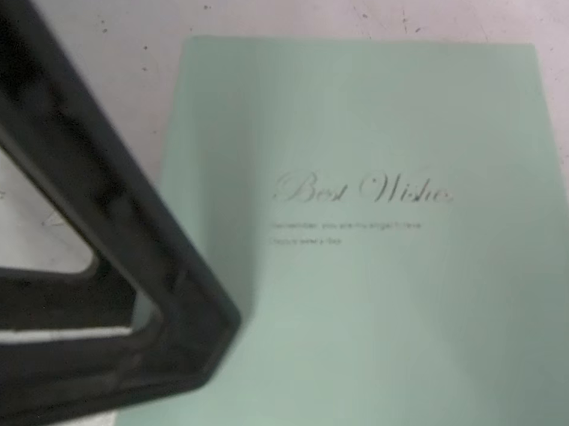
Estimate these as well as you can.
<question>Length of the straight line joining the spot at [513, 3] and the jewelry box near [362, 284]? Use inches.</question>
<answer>5.9</answer>
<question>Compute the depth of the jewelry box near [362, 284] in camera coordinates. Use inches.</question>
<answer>3.3</answer>
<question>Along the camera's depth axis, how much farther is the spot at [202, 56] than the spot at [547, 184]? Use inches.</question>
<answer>1.1</answer>
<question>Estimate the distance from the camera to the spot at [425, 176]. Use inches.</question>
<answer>3.8</answer>
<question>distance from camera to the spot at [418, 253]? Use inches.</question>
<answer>3.4</answer>
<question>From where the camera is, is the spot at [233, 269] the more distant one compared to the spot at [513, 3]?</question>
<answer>no</answer>
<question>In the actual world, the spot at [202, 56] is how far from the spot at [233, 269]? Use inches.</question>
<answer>2.3</answer>
